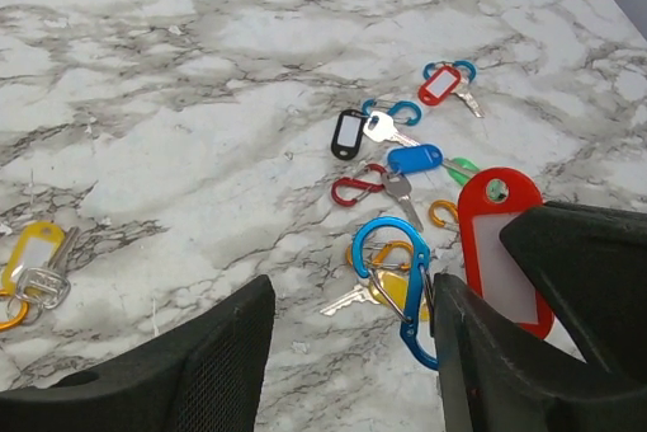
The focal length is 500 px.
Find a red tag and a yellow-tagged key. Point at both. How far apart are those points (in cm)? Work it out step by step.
Red tag: at (437, 89), depth ≈ 44.2 cm
Yellow-tagged key: at (41, 236), depth ≈ 29.5 cm
Gap across the image ≈ 28.4 cm
Depth gap = 44.2 − 29.5 = 14.7 cm
Total distance = √(gap across the image² + depth gap²) = √(28.4² + 14.7²) = 32.0 cm
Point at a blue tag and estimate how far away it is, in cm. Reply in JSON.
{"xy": [405, 160], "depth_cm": 39.0}
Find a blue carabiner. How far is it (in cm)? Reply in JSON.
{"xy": [467, 65], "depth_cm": 46.7}
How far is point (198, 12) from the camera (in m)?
0.425
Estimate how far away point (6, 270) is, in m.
0.277
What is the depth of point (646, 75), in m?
0.544
